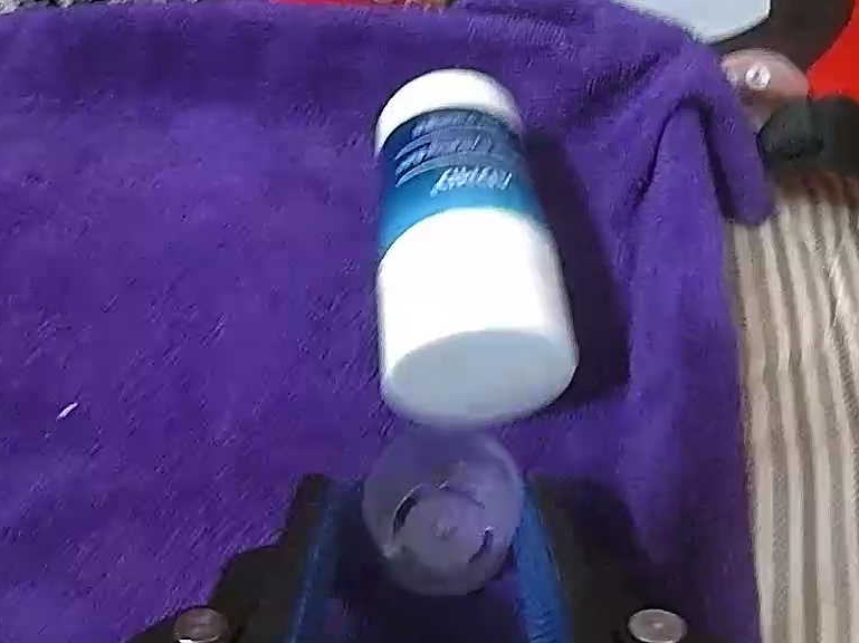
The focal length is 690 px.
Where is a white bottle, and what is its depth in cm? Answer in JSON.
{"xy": [471, 305], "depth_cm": 11.7}
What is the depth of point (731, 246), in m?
0.178
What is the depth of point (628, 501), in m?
0.122
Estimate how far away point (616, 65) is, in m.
0.166
